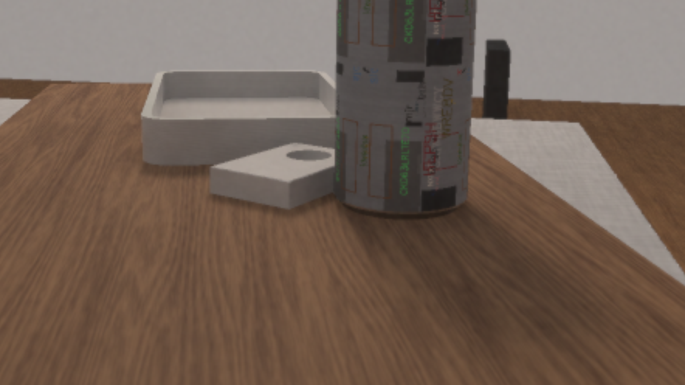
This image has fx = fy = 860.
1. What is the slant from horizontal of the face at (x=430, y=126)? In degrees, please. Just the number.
90
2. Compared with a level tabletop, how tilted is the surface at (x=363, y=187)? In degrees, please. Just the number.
90
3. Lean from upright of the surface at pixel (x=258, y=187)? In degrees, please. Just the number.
0
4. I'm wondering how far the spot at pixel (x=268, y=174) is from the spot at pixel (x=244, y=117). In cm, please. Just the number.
8.6
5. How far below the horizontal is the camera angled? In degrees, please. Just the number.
16
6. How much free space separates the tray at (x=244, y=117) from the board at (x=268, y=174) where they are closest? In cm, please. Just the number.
0.7
